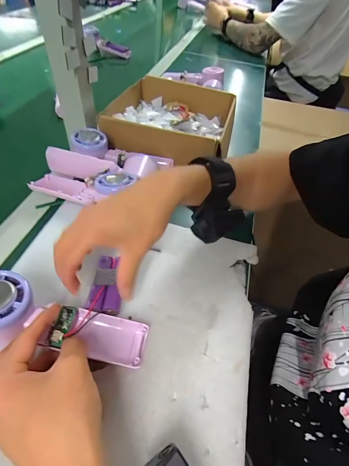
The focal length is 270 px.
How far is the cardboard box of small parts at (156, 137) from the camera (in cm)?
52.0
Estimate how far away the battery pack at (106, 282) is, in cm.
29.2
